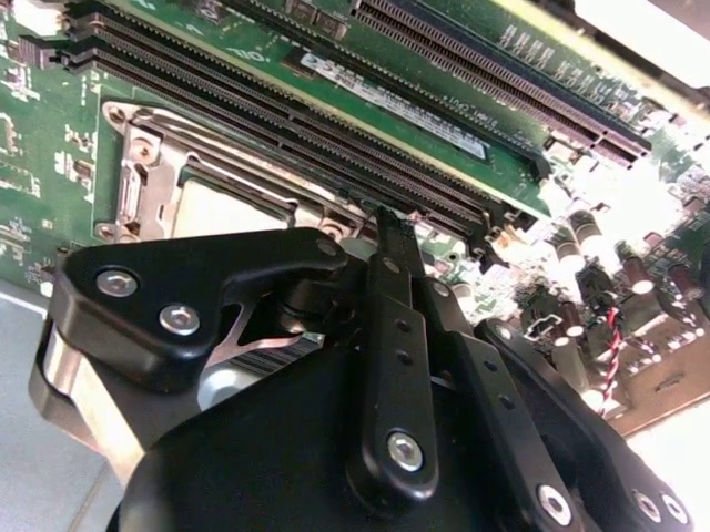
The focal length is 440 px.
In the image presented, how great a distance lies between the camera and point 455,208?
0.147 metres

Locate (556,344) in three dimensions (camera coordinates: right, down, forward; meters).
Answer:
(0.079, 0.032, 0.170)

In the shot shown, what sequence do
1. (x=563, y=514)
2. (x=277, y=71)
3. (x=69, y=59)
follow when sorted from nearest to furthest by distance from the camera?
(x=563, y=514)
(x=277, y=71)
(x=69, y=59)

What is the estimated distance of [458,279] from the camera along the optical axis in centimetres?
17.1

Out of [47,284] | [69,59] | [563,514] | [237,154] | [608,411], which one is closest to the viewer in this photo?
[563,514]

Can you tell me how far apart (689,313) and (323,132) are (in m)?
0.141

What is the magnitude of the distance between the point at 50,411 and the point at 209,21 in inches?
3.47

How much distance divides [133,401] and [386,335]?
45 mm

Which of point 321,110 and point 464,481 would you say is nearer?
point 464,481

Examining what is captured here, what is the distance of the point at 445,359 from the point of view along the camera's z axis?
96 millimetres

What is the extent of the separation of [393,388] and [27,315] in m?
0.213

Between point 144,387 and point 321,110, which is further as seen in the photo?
point 321,110

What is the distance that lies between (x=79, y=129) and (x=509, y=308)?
173 mm

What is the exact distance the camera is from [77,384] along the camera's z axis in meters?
0.073

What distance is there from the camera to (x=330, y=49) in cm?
11.9

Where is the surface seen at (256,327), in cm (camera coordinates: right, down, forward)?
(-2.4, 1.6, 10.7)

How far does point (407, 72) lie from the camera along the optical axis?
0.407 ft

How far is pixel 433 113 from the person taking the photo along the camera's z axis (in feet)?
0.402

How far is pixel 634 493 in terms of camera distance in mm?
77

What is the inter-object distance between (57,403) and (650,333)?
17.7 centimetres

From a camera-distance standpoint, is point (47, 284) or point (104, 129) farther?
point (47, 284)

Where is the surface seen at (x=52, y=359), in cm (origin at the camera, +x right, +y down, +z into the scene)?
(-5.1, 1.6, 7.4)

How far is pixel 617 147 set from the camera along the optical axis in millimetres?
120
